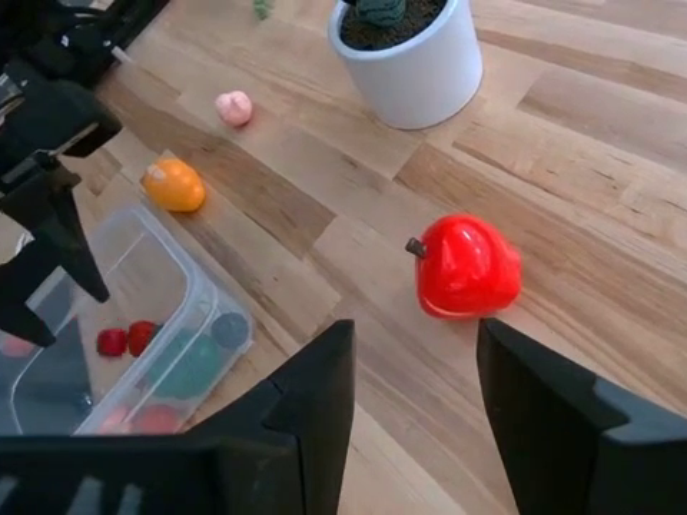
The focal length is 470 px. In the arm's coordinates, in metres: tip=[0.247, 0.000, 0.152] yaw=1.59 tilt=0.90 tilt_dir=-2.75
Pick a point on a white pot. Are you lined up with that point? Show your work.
White pot: pixel (415, 77)
Where the gripper would land, going straight down: (528, 421)
Offset right in the picture ~ -0.036 m
Offset up in the picture ~ 0.212 m
Picture right, in the arm's axes = (cos(yaw), sin(yaw)) = (cos(1.59), sin(1.59)) = (-0.019, 1.000)
Picture up, in the arm's axes = (-sin(yaw), cos(yaw)) = (-1.000, -0.019)
Move = offset right * picture right + offset up * picture up = -0.036 * (-0.019, 1.000) + 0.212 * (-1.000, -0.019) = (-0.211, -0.040) m
New position = tip + move = (0.247, 0.000) + (-0.211, -0.040) = (0.036, -0.040) m
Distance to move = sqrt((-0.211)**2 + (-0.040)**2) = 0.215 m
Lined up (within 0.02 m)? 0.215 >= 0.02, so no
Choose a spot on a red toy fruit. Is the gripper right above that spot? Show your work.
Red toy fruit: pixel (470, 263)
Where the gripper would land, going straight down: (528, 421)
Offset right in the picture ~ -0.013 m
Offset up in the picture ~ 0.072 m
Picture right, in the arm's axes = (cos(yaw), sin(yaw)) = (cos(1.59), sin(1.59)) = (-0.019, 1.000)
Picture up, in the arm's axes = (-sin(yaw), cos(yaw)) = (-1.000, -0.019)
Move = offset right * picture right + offset up * picture up = -0.013 * (-0.019, 1.000) + 0.072 * (-1.000, -0.019) = (-0.072, -0.014) m
New position = tip + move = (0.247, 0.000) + (-0.072, -0.014) = (0.175, -0.014) m
Distance to move = sqrt((-0.072)**2 + (-0.014)**2) = 0.073 m
Lined up (within 0.02 m)? 0.073 >= 0.02, so no
